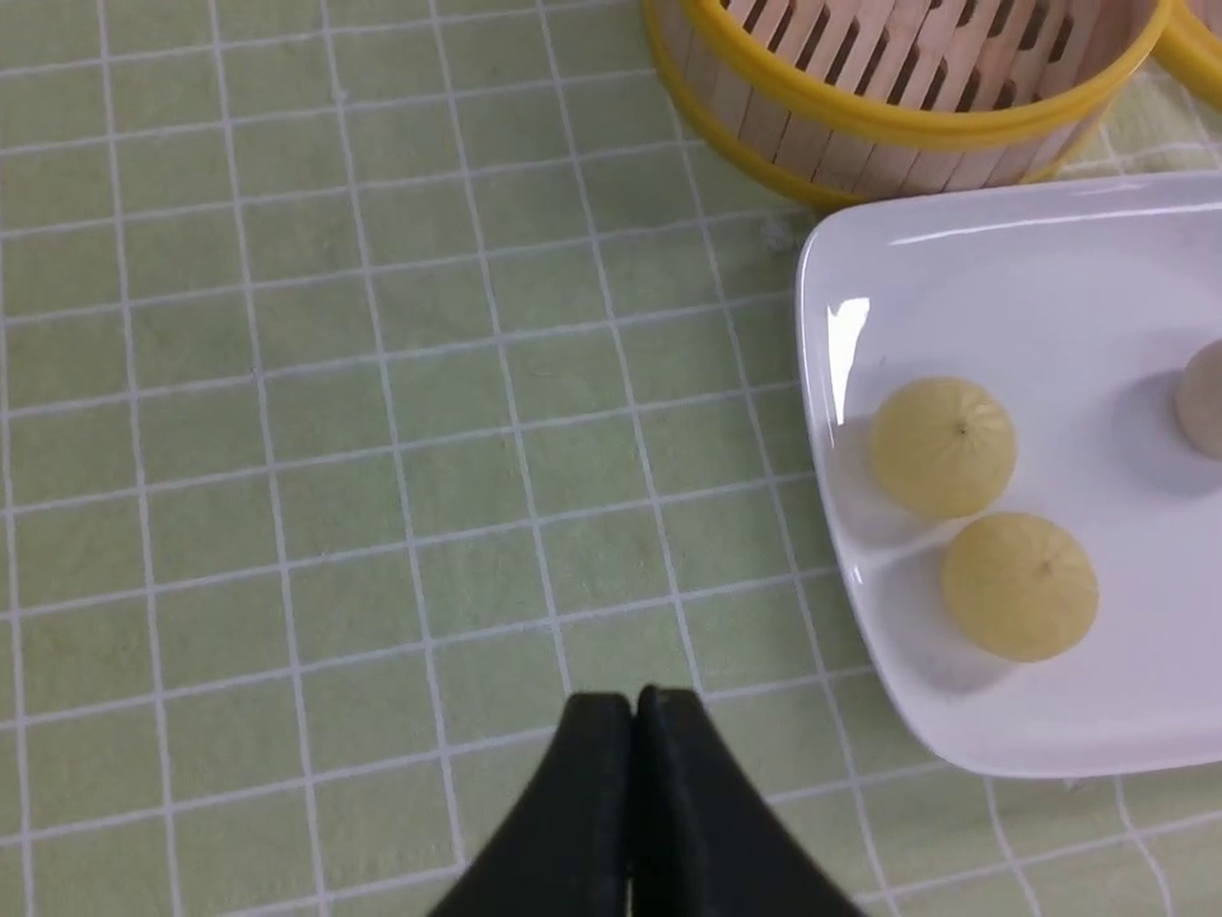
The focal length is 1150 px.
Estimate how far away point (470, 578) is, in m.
0.45
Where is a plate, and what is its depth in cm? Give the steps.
Pixel: (1038, 256)
Opposite edges: (1071, 182), (1141, 770)
Apparent size = √((1141 - 1071)² + (770 - 182)²) = 592 px
True size ≈ 24.7 cm
Depth = focal length × true size / apparent size = 1150 × 24.7 / 592 = 48.0 cm
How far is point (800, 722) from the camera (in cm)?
43.4
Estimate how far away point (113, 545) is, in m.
0.44
